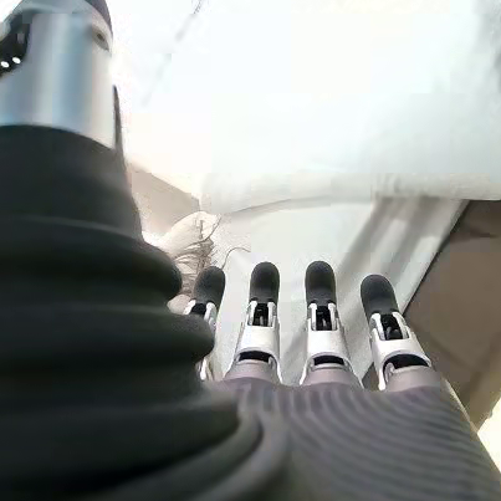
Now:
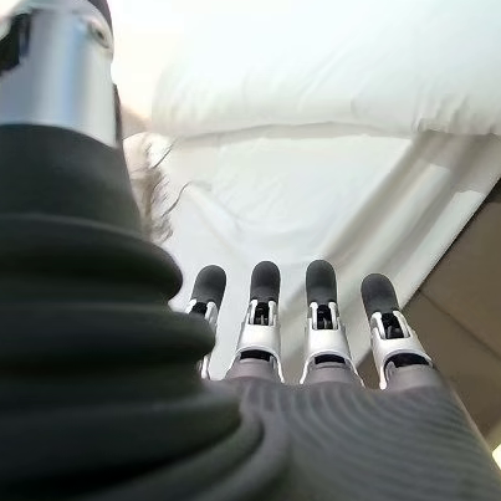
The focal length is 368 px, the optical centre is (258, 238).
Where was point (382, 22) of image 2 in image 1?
[349, 127]
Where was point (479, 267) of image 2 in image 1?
[441, 295]
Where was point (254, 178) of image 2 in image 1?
[276, 240]
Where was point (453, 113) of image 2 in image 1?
[393, 185]
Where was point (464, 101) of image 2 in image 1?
[398, 176]
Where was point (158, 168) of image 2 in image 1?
[209, 240]
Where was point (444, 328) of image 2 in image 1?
[419, 345]
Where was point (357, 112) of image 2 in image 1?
[337, 187]
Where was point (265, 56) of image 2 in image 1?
[279, 152]
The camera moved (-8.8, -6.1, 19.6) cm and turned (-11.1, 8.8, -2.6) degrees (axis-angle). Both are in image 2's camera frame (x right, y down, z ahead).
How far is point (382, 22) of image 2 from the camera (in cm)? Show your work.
Same point in image 1: (349, 127)
Lens distortion: small
Without the rotation = (349, 127) rotated by (11.1, -8.8, 2.6) degrees = (302, 51)
Parallax in x = 302 − 382 = -80 px
Pixels from centre = 302 − 258 = 44 px
Depth = (focal length × move right − pixels from centre × move ahead) ÷ parallax = (368 × (-8.8) − 44 × 19.6) ÷ (-80) = (-3238.4 − 862.4) ÷ (-80) = -4100.8 ÷ (-80) = 51.3 cm
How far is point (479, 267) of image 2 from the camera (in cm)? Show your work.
Same point in image 1: (441, 295)
Lens distortion: small
Without the rotation = (441, 295) rotated by (11.1, -8.8, 2.6) degrees = (372, 228)
Parallax in x = 372 − 479 = -107 px
Pixels from centre = 372 − 258 = 114 px
Depth = (focal length × move right − pixels from centre × move ahead) ÷ parallax = (368 × (-8.8) − 114 × 19.6) ÷ (-107) = (-3238.4 − 2234.4) ÷ (-107) = -5472.8 ÷ (-107) = 51.1 cm
